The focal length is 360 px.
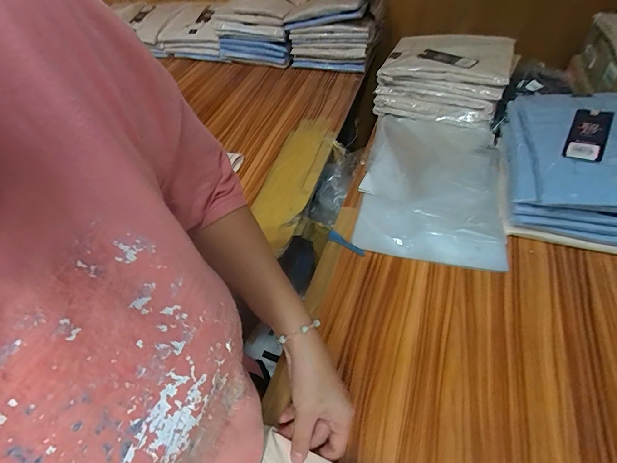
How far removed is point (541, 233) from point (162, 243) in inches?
22.06

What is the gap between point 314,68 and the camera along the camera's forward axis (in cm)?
102.8

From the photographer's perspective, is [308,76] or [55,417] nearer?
[55,417]

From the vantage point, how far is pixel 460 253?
0.54 meters

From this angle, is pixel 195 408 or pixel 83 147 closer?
pixel 83 147

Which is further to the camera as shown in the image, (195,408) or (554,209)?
(554,209)

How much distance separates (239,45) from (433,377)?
3.333 ft

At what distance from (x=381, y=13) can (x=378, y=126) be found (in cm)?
70.7

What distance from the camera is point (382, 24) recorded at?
3.855ft

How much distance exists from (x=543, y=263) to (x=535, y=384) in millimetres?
175

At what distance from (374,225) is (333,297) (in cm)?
15.0

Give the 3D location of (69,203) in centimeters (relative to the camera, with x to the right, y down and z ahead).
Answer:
(-10.6, -1.2, 15.7)

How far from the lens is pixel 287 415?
385 millimetres

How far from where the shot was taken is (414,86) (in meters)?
0.77

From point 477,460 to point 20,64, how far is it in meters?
0.49

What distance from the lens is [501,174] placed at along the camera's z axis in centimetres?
60.3

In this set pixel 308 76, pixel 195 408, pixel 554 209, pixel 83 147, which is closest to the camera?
pixel 83 147

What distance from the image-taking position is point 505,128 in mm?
705

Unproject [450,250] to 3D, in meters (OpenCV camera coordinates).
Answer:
(0.219, 0.029, 0.550)

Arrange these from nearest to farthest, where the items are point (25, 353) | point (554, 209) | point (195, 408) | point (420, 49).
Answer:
1. point (25, 353)
2. point (195, 408)
3. point (554, 209)
4. point (420, 49)

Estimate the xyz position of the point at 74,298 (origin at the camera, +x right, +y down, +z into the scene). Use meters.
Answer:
(-0.101, 0.029, 0.153)

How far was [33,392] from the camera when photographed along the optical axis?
144 mm

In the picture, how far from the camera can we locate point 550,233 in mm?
539
